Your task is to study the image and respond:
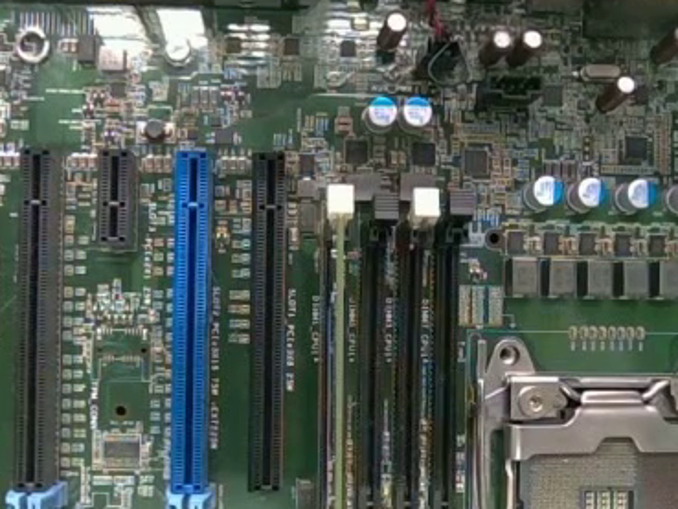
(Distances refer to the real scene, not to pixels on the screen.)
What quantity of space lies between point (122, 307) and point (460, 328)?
94 mm

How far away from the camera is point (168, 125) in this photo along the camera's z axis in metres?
0.202

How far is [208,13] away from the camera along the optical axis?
0.206 m

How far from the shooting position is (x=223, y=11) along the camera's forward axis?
20.6 cm

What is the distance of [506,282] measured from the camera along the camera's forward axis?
20.6 cm

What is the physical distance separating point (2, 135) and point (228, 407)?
0.098 meters

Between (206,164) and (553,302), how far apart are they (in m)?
0.104

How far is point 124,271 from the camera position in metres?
0.197

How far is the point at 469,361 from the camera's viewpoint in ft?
0.667

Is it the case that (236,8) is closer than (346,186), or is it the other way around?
(346,186)

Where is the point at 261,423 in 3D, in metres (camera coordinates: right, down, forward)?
(-0.021, 0.046, 0.195)

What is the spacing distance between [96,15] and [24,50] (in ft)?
0.073

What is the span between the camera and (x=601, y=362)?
207 millimetres

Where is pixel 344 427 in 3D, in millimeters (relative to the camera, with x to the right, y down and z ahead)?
(1, 48, 197)

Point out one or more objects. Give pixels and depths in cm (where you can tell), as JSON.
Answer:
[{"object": "ram", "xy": [337, 394]}, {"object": "empty processor socket", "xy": [610, 500], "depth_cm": 20.2}]

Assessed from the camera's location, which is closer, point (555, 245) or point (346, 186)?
point (346, 186)

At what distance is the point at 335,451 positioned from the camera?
0.193m
